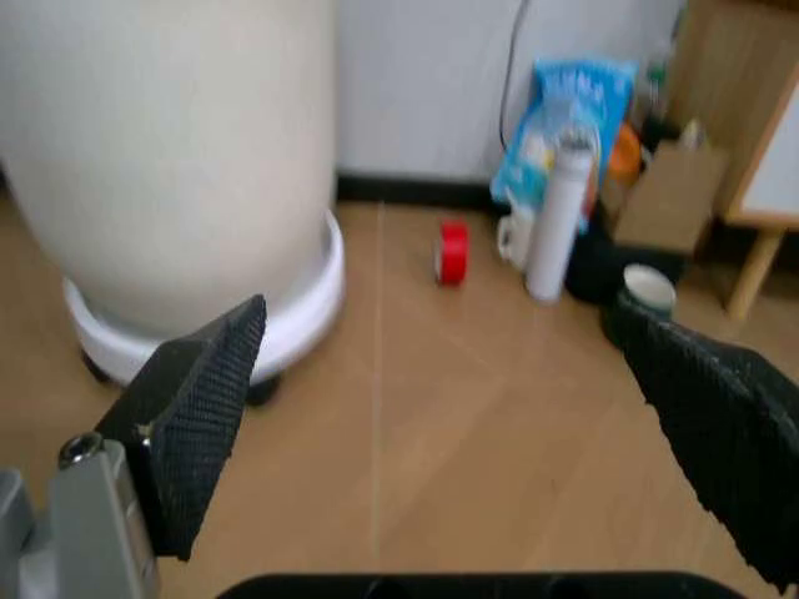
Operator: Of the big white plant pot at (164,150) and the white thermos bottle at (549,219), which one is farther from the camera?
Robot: The white thermos bottle
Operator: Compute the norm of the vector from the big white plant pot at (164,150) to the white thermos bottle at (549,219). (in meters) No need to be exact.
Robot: 0.60m
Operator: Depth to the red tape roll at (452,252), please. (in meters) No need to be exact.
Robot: 0.74m
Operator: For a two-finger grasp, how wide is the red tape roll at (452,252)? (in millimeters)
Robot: 58mm
